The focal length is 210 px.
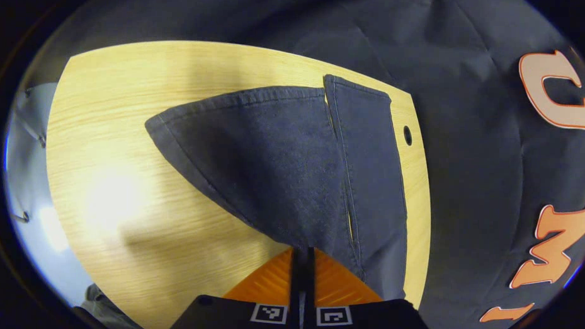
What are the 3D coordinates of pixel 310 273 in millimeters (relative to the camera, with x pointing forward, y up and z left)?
(98, -70, -9)

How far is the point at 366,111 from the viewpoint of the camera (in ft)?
1.13

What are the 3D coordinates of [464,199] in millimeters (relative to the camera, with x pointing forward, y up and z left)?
(460, -126, -545)

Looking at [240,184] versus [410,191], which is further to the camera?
[410,191]

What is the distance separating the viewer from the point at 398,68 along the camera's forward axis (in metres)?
0.56

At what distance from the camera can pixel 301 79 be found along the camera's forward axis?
0.836 feet

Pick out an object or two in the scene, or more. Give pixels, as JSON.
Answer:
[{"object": "wooden table", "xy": [113, 188]}]

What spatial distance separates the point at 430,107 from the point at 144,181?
758 millimetres

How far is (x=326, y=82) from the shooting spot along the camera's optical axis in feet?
0.92

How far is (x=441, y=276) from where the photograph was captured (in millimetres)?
503

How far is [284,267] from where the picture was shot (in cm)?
10.5

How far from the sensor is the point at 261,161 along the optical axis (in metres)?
0.20

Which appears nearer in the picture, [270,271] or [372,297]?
[372,297]

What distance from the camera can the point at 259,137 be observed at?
0.20 meters

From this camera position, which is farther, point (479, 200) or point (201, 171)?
point (479, 200)

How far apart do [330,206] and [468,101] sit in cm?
60.2

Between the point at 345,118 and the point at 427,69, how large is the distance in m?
0.50

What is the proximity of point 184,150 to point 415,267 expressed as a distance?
27.39 inches
